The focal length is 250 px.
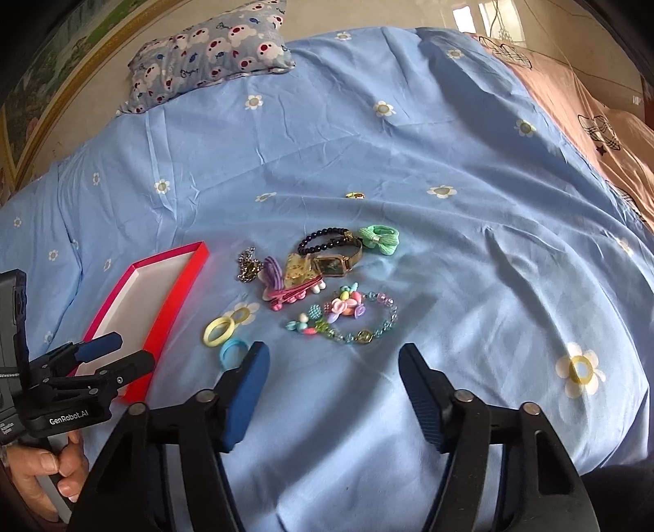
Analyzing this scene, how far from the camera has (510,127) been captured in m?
0.349

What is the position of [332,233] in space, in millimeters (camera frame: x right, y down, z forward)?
(0, -63, 323)

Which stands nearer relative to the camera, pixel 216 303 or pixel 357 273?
pixel 357 273

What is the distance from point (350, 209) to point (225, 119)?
47.0cm

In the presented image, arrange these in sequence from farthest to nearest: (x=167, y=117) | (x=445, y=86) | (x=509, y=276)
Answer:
(x=167, y=117)
(x=445, y=86)
(x=509, y=276)

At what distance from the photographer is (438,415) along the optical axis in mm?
67

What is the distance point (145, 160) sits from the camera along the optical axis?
0.499 m

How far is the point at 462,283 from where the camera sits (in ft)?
0.670

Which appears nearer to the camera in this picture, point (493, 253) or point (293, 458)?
point (293, 458)

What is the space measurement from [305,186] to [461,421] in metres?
0.467

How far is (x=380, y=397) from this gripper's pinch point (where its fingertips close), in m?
0.050

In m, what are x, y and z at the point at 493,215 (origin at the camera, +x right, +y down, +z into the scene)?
(0.198, -0.081, 0.256)

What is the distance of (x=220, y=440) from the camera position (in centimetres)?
5.8

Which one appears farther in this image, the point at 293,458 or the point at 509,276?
the point at 509,276

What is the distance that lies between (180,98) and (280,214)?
0.543 metres

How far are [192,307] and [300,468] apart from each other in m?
0.252

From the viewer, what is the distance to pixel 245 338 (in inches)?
8.98

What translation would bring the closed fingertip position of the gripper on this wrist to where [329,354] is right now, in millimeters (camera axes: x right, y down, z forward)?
(-3, 20, 62)

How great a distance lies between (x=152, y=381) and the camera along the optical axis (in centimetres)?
21.0

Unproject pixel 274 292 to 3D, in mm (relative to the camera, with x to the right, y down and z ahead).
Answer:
(-60, 12, 255)

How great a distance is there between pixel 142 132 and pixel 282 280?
0.690m

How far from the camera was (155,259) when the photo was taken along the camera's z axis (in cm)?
40.4

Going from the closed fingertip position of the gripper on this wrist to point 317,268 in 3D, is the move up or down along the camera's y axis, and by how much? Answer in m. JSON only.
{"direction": "up", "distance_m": 0.050}

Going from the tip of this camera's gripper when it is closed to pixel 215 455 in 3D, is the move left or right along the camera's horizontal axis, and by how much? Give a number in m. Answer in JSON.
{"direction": "left", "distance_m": 0.032}

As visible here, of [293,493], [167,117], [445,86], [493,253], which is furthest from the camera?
[167,117]

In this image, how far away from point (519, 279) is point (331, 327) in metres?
0.179

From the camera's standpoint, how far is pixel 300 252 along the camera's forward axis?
31.1 centimetres
